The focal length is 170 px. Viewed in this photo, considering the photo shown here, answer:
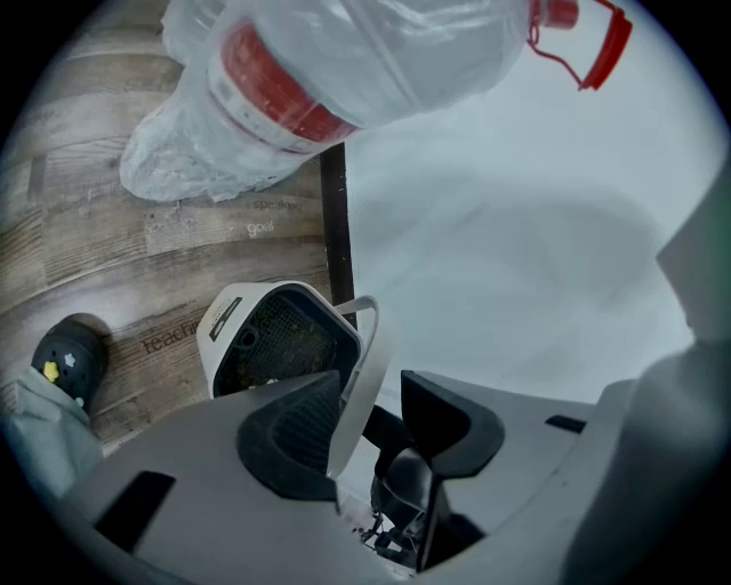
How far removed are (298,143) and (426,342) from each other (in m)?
0.452

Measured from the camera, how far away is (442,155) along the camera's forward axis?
0.268 m

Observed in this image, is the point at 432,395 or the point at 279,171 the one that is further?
the point at 279,171

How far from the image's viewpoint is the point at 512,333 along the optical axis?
0.295 meters

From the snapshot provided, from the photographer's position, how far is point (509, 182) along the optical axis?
226 mm

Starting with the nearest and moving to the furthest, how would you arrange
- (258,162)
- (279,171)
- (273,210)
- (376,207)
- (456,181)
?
(258,162)
(279,171)
(456,181)
(273,210)
(376,207)

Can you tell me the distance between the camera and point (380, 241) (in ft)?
1.252

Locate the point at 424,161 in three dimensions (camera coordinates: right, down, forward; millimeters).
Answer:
(115, -263, 288)

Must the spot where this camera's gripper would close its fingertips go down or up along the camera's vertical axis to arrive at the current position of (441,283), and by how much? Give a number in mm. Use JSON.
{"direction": "up", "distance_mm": 71}

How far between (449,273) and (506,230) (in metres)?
0.139

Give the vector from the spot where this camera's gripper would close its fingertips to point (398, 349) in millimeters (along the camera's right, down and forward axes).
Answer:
(76, 101, 339)

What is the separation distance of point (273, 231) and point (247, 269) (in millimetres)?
96

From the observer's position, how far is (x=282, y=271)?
0.357 m

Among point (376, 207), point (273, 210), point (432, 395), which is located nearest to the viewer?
point (432, 395)

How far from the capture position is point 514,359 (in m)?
0.303

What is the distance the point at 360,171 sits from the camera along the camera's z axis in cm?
35.1

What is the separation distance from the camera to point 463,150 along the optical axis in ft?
0.809

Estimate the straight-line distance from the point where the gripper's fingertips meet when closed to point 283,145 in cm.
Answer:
26.7

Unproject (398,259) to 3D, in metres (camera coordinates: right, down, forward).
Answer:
(0.069, -0.072, 0.376)

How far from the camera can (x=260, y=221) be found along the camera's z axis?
0.296 meters

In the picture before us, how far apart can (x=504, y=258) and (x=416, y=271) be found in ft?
0.587

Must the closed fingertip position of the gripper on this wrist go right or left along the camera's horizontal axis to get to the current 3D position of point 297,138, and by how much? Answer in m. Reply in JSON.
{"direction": "left", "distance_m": 0.090}

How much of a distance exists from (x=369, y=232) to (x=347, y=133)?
22.8cm

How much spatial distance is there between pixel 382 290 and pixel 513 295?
0.944 feet

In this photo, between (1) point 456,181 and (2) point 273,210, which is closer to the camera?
(1) point 456,181

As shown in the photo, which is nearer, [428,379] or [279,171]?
[428,379]

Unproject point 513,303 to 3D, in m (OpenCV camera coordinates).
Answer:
(0.292, 0.022, 0.283)
